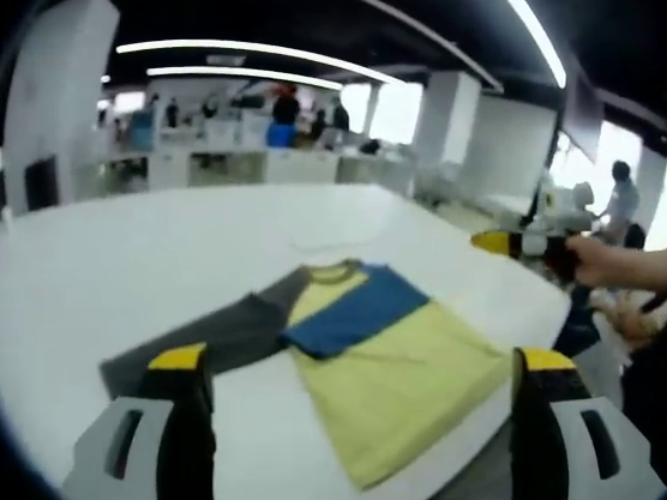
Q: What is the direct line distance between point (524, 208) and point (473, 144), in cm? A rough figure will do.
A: ~296 centimetres.
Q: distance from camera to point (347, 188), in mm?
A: ~1272 millimetres.
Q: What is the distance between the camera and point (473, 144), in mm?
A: ~4344 millimetres.
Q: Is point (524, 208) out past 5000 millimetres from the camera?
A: No.
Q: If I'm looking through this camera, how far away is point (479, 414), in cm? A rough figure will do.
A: ~28 centimetres.
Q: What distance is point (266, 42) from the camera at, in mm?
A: ~3599 millimetres.
